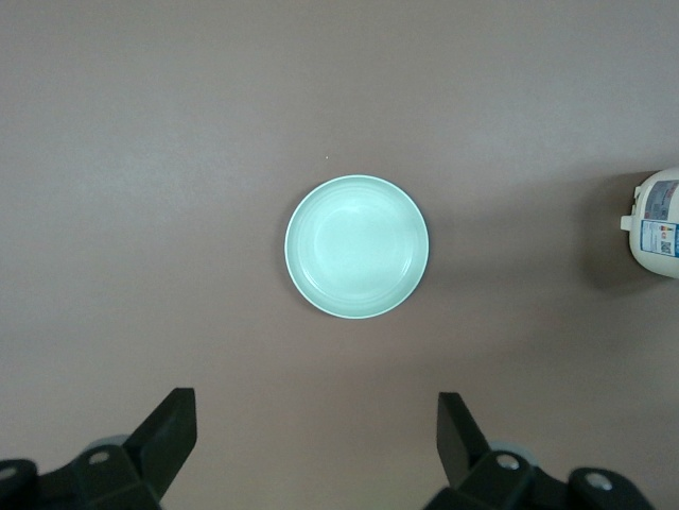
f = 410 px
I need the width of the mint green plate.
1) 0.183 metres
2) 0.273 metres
1
